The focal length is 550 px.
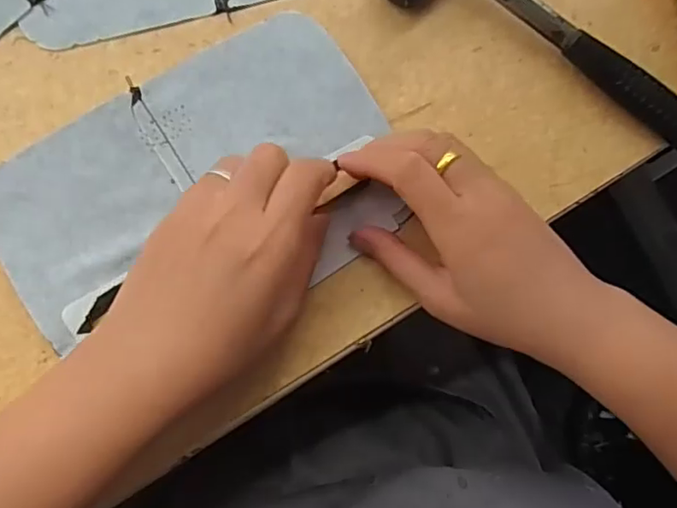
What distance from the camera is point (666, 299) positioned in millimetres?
1009

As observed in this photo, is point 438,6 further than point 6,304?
Yes

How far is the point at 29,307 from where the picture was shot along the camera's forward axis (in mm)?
263

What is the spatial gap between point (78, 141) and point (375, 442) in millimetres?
255

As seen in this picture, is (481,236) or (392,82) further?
(392,82)

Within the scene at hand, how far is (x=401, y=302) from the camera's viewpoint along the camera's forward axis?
28.1 centimetres

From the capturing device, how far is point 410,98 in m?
0.293

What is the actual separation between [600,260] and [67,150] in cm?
108.2

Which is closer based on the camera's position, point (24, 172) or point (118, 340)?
point (118, 340)

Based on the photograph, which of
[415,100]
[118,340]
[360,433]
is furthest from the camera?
[360,433]

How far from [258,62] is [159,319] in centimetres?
14.8

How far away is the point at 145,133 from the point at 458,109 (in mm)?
164

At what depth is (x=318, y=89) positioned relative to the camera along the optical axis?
0.953 ft

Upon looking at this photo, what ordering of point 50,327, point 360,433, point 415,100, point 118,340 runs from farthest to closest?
point 360,433 > point 415,100 > point 50,327 > point 118,340

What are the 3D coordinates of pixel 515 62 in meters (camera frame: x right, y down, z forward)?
(0.098, -0.105, 0.299)

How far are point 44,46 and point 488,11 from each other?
0.234 metres

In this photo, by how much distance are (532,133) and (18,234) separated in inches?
10.59

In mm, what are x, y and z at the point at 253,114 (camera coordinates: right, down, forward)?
(-44, -73, 286)

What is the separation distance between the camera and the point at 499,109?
0.974 feet

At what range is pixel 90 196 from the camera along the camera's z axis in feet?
0.905

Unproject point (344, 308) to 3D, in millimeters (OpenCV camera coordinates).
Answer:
(4, 28, 280)

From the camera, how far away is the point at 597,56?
0.286 metres

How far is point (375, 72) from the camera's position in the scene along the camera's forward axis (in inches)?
11.58
